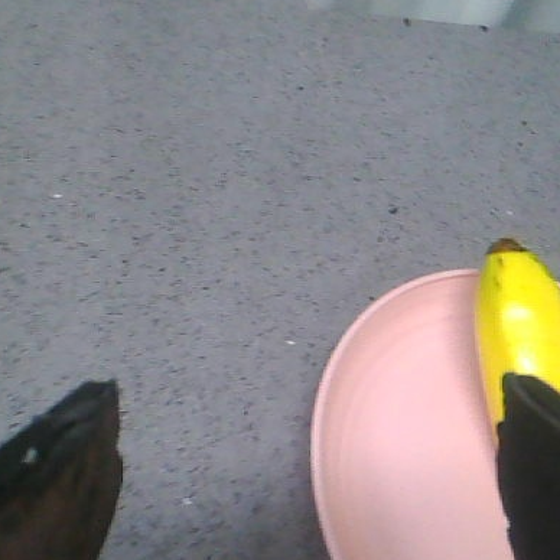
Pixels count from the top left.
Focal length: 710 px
- In a left-to-right scan of the image, is the pink plate at (401, 446) met after or before the midpoint?
[A] before [B] after
- [B] after
- From the wrist camera's view, if the gripper slides left, is it moving toward or away from the banana?
[A] toward [B] away from
- [B] away from
- In a per-half count of items, which half's total, left or right, does the banana add to?
[A] left [B] right
- [B] right
